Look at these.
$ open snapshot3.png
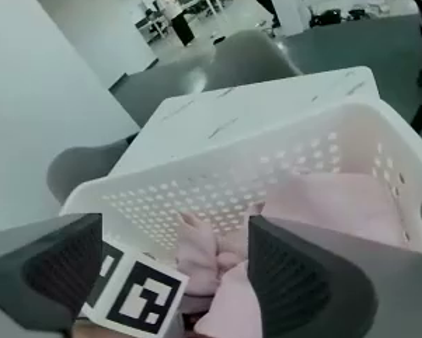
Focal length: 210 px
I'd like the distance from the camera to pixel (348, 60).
approx. 1.500 meters
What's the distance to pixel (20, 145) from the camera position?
approx. 0.908 meters
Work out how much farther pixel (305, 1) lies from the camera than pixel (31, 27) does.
approx. 0.998 meters
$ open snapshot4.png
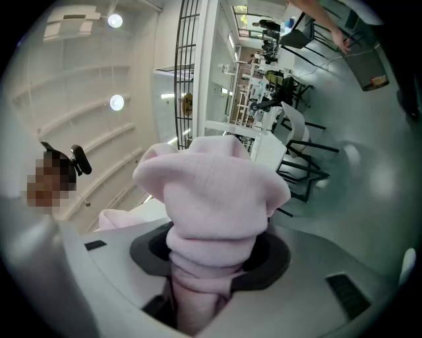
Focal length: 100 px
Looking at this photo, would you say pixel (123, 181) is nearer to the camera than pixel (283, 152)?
nope
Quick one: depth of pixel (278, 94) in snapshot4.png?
approx. 1.455 meters
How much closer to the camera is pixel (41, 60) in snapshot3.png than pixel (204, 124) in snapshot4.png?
2.535 meters
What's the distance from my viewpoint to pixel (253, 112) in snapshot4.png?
approx. 2.813 meters
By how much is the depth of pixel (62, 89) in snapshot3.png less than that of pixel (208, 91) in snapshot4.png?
1.722 meters
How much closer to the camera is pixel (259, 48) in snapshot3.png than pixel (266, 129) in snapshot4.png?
2.325 meters
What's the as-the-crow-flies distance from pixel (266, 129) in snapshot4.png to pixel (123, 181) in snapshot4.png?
approx. 7.332 meters
